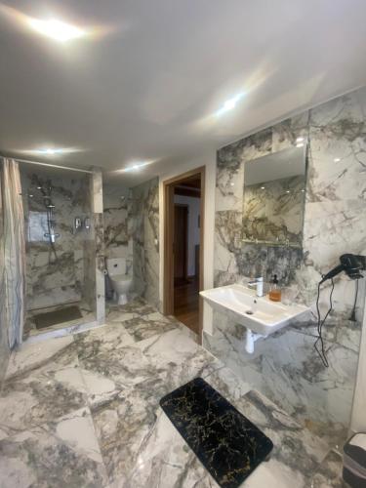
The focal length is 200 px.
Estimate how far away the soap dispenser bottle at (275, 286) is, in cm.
157.8
